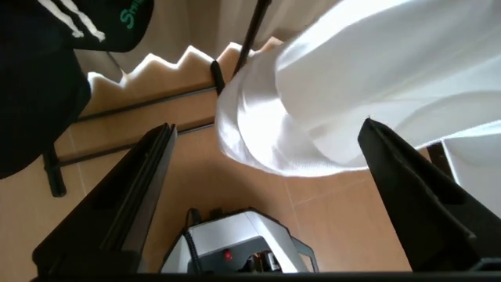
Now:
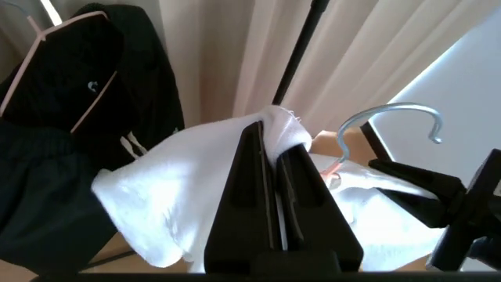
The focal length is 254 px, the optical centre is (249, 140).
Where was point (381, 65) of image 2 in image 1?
out of view
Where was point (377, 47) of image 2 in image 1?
out of view
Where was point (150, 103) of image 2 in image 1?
out of view
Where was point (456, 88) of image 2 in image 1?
out of view
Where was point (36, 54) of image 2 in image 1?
out of view
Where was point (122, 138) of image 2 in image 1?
out of view
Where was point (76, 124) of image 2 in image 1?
out of view
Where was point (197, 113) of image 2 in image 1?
out of view
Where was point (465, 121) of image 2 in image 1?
out of view
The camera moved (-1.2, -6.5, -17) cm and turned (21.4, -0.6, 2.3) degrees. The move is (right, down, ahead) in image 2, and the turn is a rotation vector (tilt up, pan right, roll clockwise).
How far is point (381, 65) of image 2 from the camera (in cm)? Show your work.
Match in image 1: out of view, so can't triangulate
Depth by eye ≈ 93.4 cm
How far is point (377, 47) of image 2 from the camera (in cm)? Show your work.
Match in image 1: out of view, so can't triangulate
Depth by eye ≈ 82.8 cm
